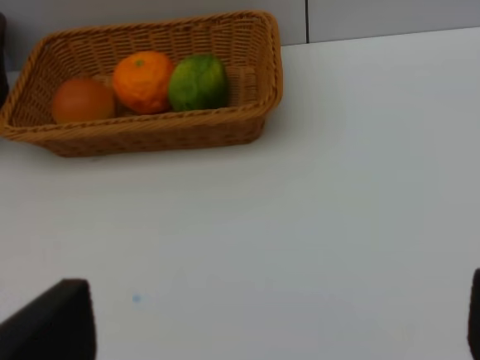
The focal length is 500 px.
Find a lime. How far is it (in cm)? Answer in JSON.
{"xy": [199, 79], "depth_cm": 52.0}
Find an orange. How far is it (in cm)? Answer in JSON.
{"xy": [141, 79], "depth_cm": 54.1}
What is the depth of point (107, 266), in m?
0.457
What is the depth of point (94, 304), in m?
0.432
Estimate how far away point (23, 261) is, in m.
0.472
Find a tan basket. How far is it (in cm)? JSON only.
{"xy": [243, 38], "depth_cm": 61.8}
